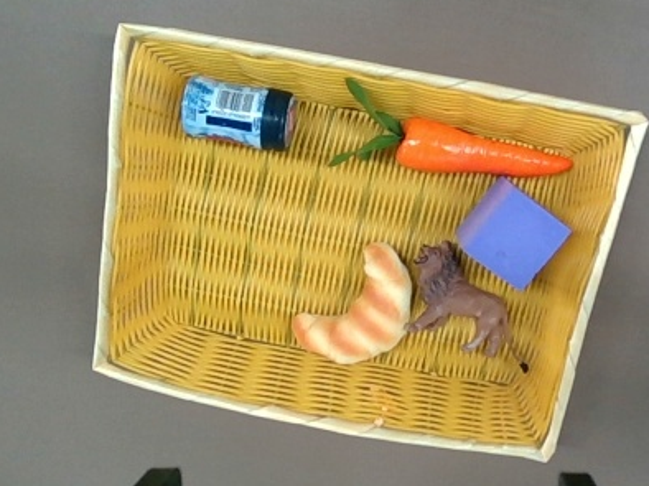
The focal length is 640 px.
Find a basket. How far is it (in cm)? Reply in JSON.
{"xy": [229, 239], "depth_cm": 55.4}
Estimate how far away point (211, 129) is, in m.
0.482
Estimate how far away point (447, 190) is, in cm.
54.1
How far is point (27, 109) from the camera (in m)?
0.531
